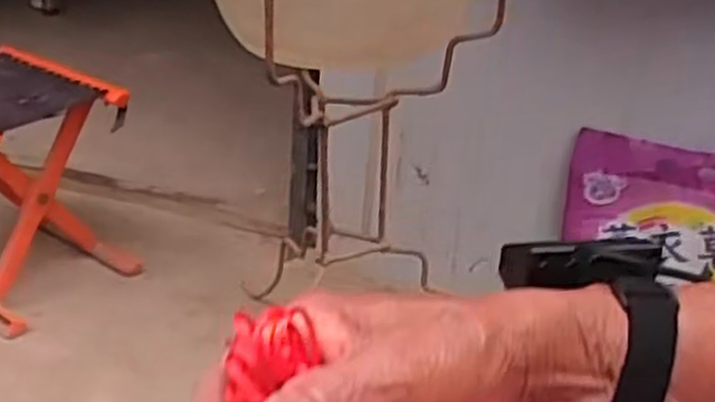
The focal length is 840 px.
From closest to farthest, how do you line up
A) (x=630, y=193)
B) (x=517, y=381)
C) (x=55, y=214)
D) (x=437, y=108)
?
(x=517, y=381) → (x=437, y=108) → (x=630, y=193) → (x=55, y=214)

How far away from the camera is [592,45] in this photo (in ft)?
3.415

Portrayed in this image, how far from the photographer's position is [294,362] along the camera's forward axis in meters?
0.299

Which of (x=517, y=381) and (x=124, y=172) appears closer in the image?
(x=517, y=381)

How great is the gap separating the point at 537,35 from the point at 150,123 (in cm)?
134.1

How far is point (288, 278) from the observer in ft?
4.329

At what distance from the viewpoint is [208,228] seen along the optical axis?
1540 millimetres

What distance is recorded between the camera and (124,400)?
3.735ft

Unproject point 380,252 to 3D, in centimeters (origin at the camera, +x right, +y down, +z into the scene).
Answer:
(2.8, 6.5, 107.2)

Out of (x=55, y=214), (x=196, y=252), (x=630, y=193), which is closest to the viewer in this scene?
(x=630, y=193)

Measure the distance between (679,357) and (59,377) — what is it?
98.4 centimetres

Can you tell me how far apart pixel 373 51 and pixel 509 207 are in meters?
0.419

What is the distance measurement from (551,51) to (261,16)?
0.392m

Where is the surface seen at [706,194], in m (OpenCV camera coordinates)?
(0.458, -0.009, 1.142)

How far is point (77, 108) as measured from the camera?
119.6 cm

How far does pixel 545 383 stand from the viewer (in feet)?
1.135

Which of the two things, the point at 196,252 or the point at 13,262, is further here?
the point at 196,252

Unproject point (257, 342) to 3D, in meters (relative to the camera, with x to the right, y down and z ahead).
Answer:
(-0.035, 0.049, 0.291)

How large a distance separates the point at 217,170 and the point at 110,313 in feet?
1.633

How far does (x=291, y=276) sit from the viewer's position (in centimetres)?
132.0

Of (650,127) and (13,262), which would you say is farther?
(13,262)

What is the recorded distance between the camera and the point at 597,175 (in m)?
1.186

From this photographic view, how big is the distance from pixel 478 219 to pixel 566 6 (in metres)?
0.345
